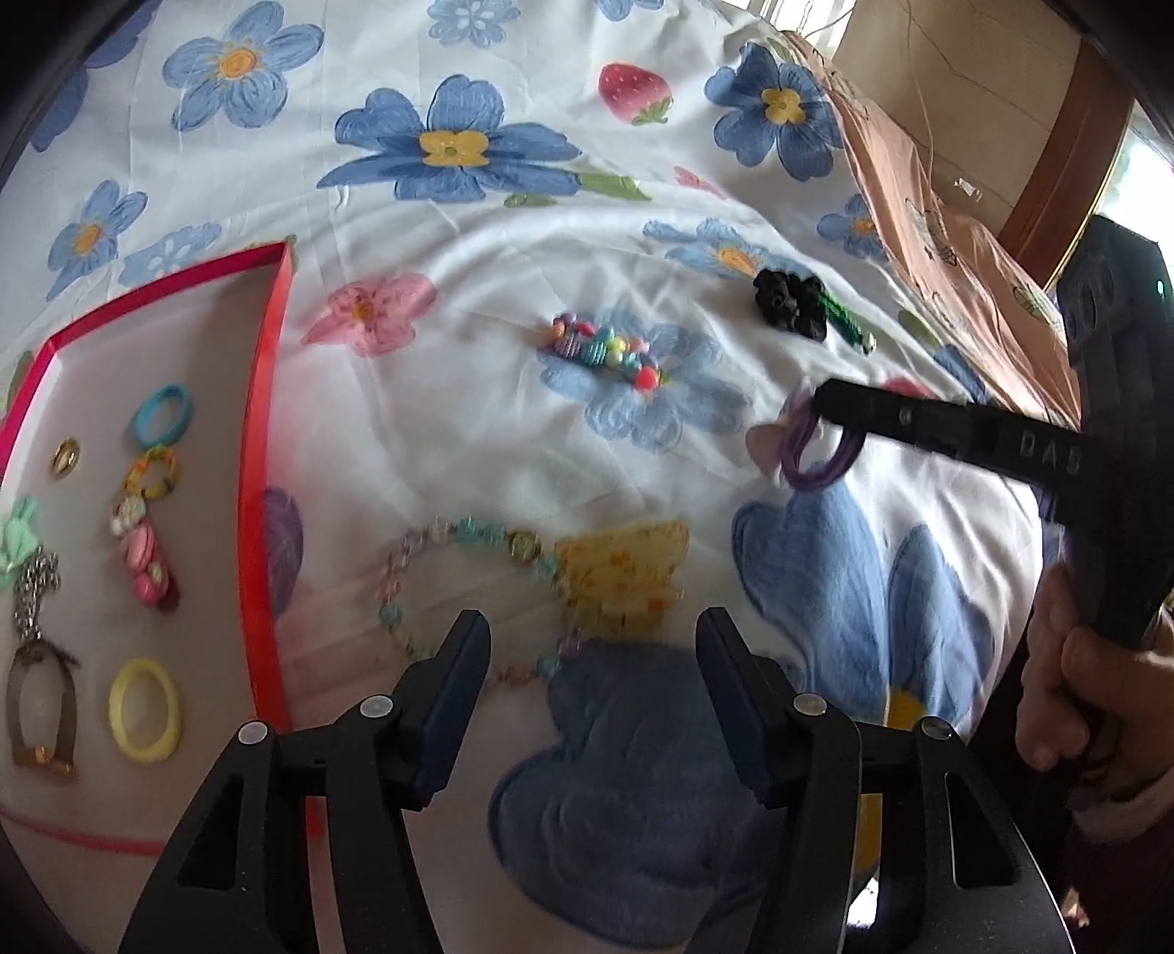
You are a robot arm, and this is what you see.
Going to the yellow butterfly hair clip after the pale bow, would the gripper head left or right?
Left.
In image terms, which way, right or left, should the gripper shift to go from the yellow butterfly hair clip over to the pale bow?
Right.
